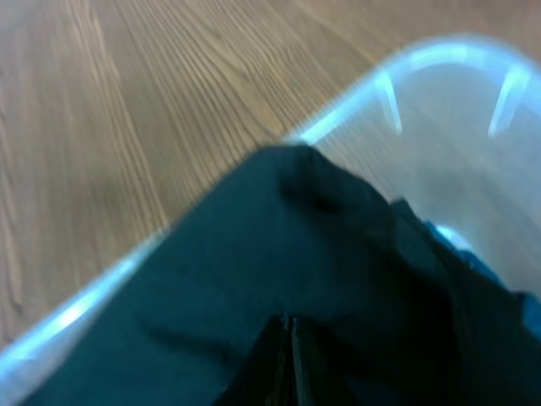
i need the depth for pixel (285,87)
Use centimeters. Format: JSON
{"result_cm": 31.8}
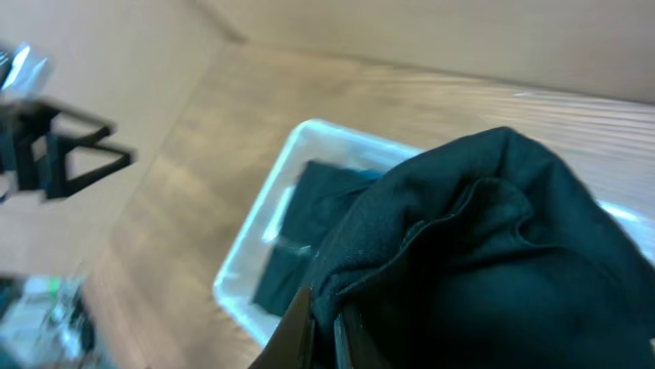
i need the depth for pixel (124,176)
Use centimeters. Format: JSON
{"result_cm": 90.3}
